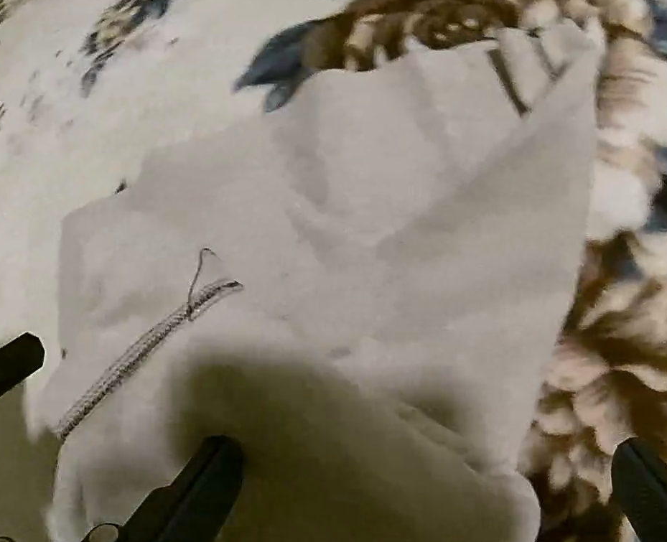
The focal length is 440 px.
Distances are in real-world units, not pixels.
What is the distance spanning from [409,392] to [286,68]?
18.4cm

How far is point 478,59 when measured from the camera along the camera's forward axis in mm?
192

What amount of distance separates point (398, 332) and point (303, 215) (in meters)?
0.07

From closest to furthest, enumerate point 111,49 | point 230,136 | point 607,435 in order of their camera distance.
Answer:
1. point 607,435
2. point 230,136
3. point 111,49

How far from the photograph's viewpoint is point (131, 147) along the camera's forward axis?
0.26 meters

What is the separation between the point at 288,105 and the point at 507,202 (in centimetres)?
12.1

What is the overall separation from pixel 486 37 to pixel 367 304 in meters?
0.15

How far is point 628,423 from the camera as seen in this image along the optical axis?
0.14m

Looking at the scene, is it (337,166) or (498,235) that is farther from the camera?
(337,166)

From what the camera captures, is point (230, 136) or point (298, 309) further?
point (230, 136)

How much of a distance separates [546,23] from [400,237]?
14.1 cm

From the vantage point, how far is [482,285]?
161 mm

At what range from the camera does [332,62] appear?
0.22m

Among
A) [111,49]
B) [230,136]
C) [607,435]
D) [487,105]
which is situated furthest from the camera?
[111,49]

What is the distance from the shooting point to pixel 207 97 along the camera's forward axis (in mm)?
245

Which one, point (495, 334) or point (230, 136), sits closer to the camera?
point (495, 334)

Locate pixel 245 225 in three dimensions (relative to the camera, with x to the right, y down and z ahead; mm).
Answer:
(-41, -21, 203)

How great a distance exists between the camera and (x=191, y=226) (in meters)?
0.21

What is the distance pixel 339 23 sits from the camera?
0.23 metres

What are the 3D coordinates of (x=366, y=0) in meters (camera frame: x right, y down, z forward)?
(0.011, -0.162, 0.230)

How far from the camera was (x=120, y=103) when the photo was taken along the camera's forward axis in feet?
0.92

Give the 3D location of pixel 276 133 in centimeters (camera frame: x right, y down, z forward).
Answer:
(-3.0, -6.9, 21.4)

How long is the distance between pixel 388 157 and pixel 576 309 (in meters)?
0.10
